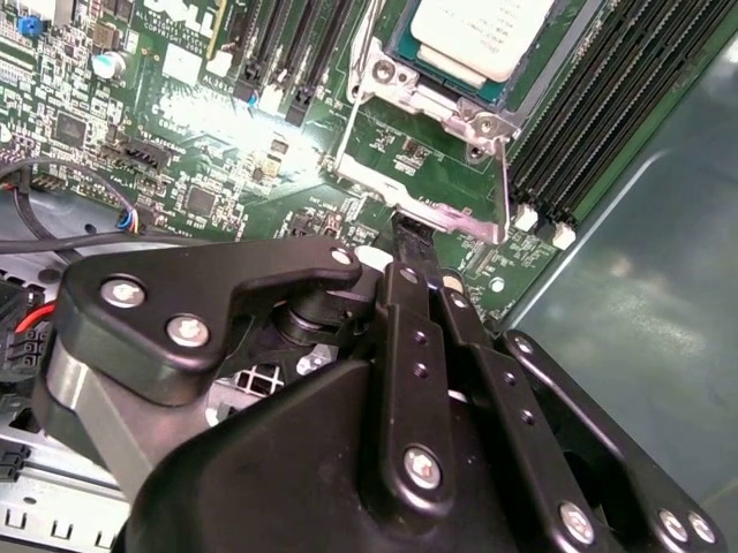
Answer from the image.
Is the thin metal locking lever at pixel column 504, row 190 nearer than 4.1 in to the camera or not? no
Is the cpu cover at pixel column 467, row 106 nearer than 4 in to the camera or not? no
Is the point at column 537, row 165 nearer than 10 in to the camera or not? yes
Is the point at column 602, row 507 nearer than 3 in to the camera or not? no
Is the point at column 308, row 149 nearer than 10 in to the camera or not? yes
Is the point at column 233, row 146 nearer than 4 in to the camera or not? no
